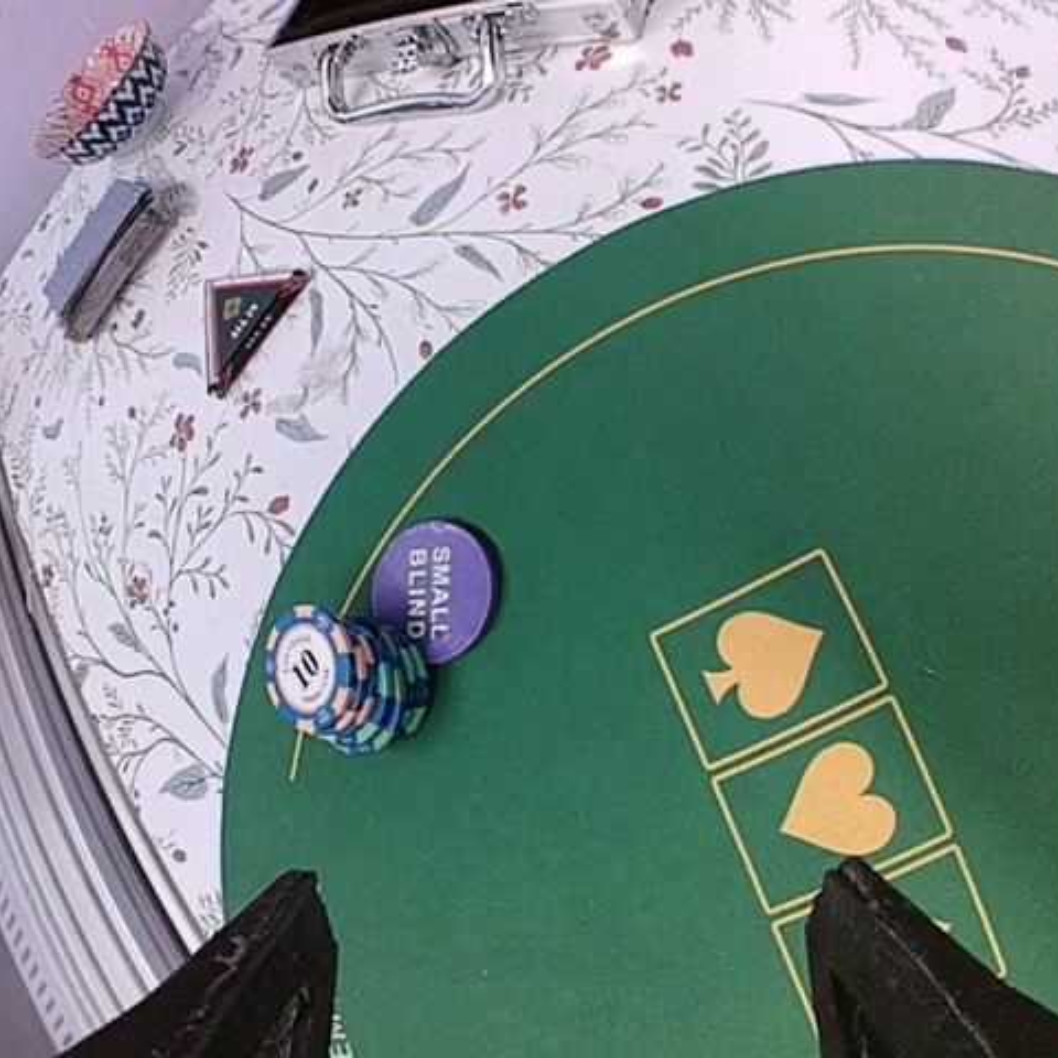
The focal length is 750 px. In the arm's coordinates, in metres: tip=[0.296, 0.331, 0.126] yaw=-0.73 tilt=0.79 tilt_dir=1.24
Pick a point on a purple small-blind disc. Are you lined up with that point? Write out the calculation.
Purple small-blind disc: pixel (433, 585)
Where the gripper would land if lowered vertically: (723, 814)
Offset right in the picture ~ -0.089 m
Offset up in the picture ~ 0.072 m
Picture right, in the arm's axes = (cos(yaw), sin(yaw)) = (cos(-0.73), sin(-0.73)) = (0.745, -0.667)
Picture up, in the arm's axes = (-sin(yaw), cos(yaw)) = (0.667, 0.745)
Move = offset right * picture right + offset up * picture up = -0.089 * (0.745, -0.667) + 0.072 * (0.667, 0.745) = (-0.018, 0.113) m
New position = tip + move = (0.296, 0.331) + (-0.018, 0.113) = (0.278, 0.444) m
Distance to move = sqrt((-0.018)**2 + 0.113**2) = 0.114 m
Lined up (within 0.02 m)? 0.114 >= 0.02, so no
